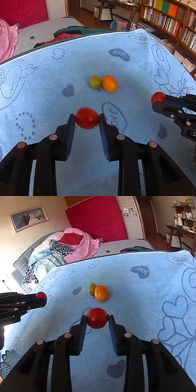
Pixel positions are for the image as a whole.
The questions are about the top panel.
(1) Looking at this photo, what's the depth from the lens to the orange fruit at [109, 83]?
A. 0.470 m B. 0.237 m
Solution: B. 0.237 m
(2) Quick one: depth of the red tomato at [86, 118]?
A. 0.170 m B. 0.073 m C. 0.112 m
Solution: C. 0.112 m
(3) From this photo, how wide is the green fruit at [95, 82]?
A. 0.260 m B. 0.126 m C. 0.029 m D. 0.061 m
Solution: C. 0.029 m
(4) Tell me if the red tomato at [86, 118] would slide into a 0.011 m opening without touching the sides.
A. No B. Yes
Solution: A. No
